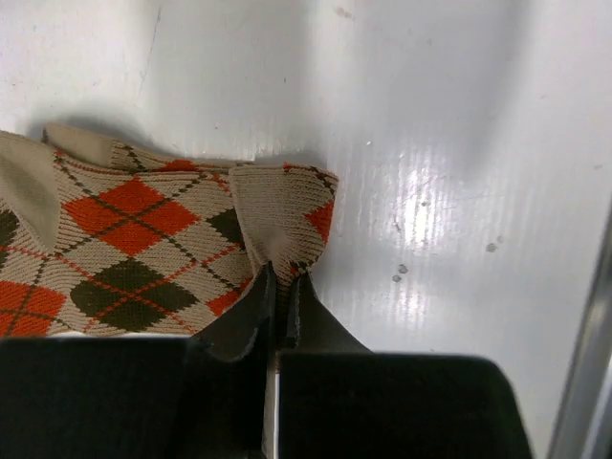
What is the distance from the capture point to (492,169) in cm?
15.3

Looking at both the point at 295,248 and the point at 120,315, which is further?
the point at 120,315

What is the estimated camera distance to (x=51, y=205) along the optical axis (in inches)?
6.22

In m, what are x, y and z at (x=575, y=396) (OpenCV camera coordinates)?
(0.129, 0.079, 0.177)

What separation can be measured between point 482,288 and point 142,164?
15.7 cm

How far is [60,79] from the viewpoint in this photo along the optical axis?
15.5 centimetres

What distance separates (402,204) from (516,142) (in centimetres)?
5.1

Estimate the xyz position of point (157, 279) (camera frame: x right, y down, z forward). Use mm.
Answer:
(-65, 21, 166)

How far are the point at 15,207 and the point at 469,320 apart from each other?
20.5cm

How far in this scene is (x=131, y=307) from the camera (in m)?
0.169

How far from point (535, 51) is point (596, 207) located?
2.72 inches

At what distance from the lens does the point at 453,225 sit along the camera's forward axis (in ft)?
0.525

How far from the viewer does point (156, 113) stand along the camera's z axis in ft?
0.513

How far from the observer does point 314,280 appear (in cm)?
17.1

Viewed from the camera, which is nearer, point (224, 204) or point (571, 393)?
point (224, 204)

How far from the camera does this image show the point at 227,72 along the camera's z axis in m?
0.150

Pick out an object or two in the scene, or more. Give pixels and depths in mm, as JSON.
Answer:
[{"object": "red-orange sock", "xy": [143, 229], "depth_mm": 161}]

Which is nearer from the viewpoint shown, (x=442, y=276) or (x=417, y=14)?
(x=417, y=14)
